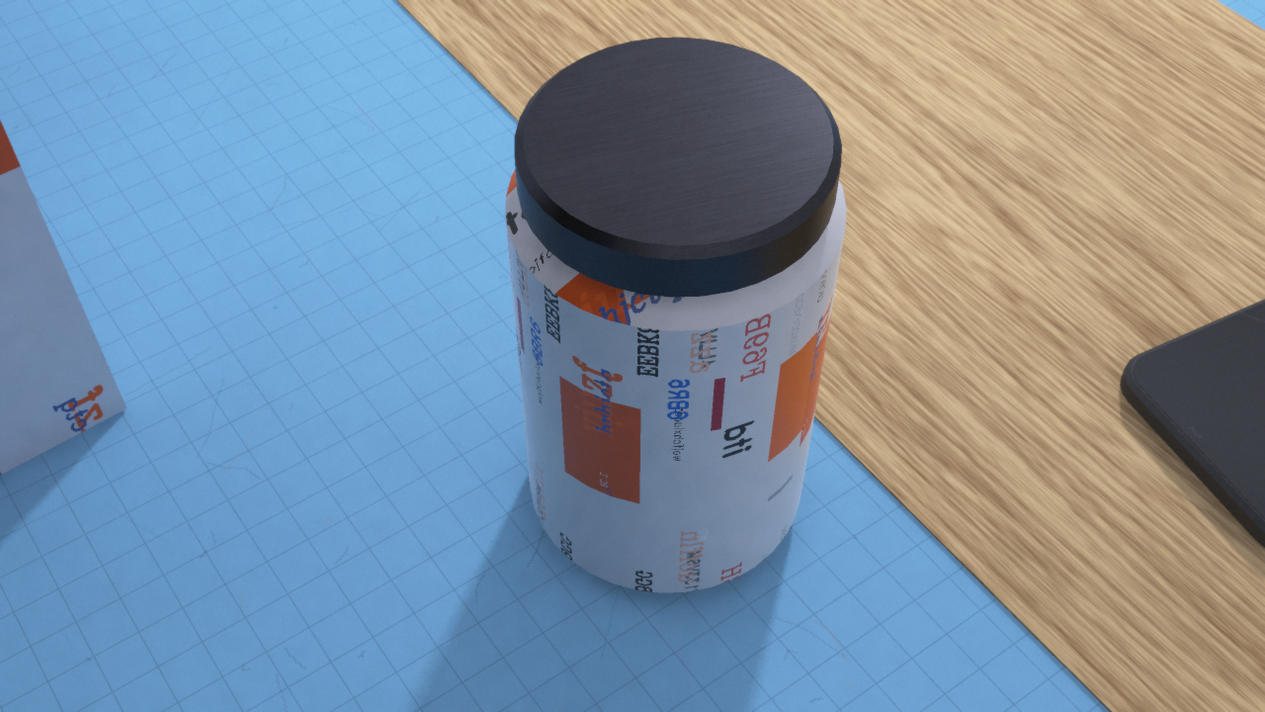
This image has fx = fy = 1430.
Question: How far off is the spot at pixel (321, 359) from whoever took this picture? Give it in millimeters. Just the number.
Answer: 434

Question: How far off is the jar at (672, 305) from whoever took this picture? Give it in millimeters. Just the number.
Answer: 294

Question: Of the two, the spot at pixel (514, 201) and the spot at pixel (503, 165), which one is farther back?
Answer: spot at pixel (503, 165)

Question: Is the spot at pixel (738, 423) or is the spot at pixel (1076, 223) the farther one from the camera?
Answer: spot at pixel (1076, 223)

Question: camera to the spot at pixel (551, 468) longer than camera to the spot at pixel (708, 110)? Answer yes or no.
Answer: Yes

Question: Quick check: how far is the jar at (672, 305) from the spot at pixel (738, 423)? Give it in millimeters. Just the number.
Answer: 43

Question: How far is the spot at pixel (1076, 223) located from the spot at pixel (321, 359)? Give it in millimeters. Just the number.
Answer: 248

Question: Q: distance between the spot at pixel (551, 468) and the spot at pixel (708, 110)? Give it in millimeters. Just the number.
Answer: 101

